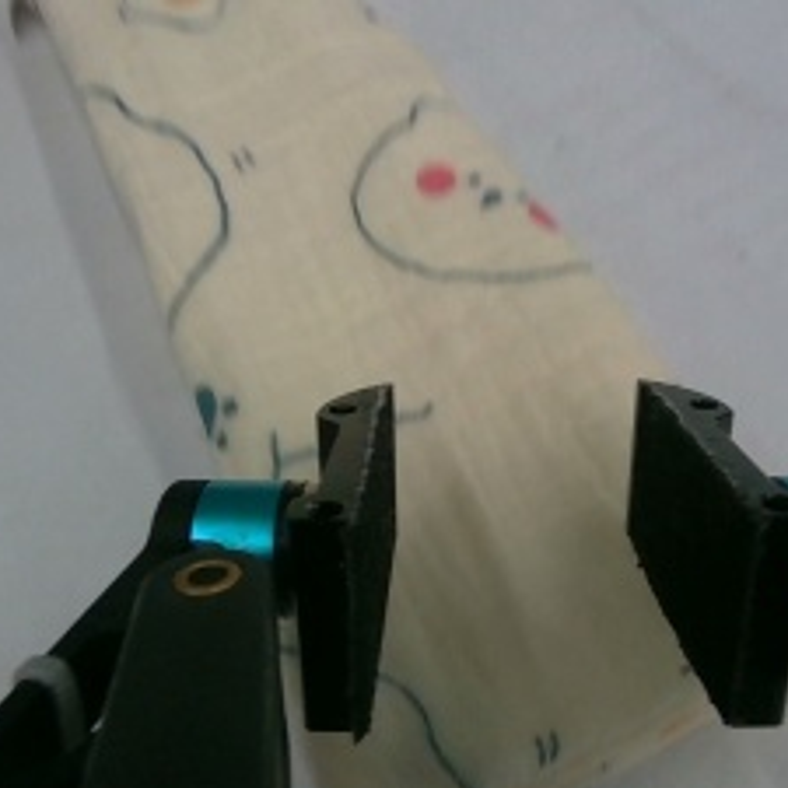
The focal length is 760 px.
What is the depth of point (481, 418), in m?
0.11
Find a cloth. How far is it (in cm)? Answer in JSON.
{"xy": [362, 257], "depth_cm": 14.2}
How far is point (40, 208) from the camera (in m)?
0.18
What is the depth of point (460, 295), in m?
0.13
